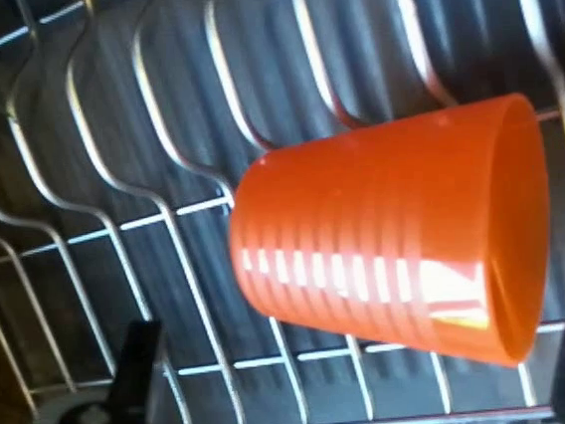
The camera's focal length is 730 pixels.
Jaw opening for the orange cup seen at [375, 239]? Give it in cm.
The width across the orange cup seen at [375, 239] works out to 6.4 centimeters.
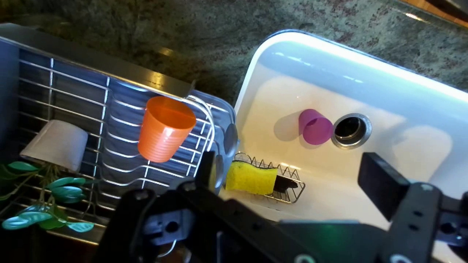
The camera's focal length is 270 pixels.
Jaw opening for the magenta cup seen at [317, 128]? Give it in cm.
The width across the magenta cup seen at [317, 128] works out to 10.0 centimeters.
